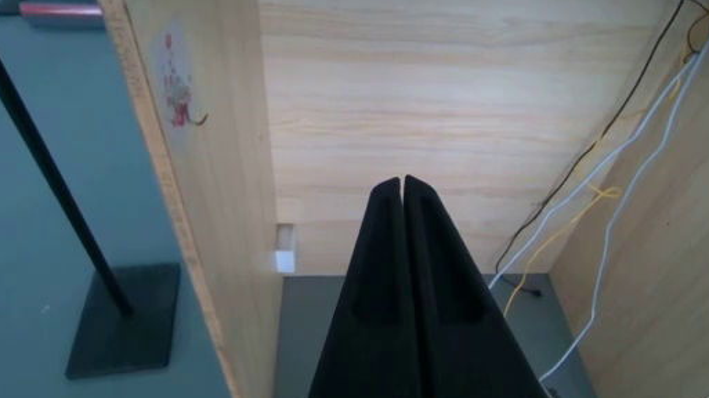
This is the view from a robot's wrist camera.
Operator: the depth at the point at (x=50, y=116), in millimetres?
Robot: The point at (x=50, y=116) sits about 1484 millimetres away.
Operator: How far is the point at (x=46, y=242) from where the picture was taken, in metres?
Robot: Around 1.16 metres.
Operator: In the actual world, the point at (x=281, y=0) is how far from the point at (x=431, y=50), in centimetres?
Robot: ~26 centimetres
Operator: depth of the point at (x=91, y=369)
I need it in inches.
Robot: Roughly 38 inches from the viewpoint.
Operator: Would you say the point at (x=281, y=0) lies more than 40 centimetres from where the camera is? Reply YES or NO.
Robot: YES
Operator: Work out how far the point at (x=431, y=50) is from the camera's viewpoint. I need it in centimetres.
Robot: Depth: 78 centimetres.
